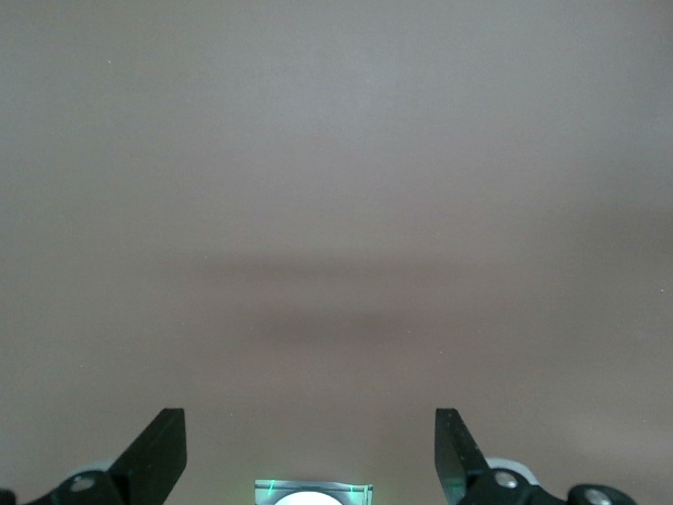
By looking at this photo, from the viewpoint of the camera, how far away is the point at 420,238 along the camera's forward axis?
60.9 centimetres

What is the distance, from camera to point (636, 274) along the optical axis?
621 mm

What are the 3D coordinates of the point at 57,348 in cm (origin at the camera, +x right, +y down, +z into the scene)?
(-42.7, 14.7, 64.5)

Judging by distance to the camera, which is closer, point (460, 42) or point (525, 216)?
point (460, 42)

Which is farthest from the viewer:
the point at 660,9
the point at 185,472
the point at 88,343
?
the point at 185,472

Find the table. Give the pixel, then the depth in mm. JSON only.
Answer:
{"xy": [310, 458], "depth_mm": 688}

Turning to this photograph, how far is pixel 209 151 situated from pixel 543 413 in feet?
2.124

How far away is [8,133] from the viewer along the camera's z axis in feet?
1.889

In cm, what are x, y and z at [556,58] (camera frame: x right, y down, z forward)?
(29.1, -25.6, 55.6)

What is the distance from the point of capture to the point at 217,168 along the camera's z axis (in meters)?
0.587

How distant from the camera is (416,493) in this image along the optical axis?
70.3 cm

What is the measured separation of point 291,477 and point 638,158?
71.4 cm

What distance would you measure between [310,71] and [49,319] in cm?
52.7

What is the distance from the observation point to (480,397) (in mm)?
664

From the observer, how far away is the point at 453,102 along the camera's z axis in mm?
568

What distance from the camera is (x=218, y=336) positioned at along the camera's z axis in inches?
25.25

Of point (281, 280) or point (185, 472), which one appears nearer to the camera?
point (281, 280)

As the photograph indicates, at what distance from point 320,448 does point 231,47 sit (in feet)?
2.002
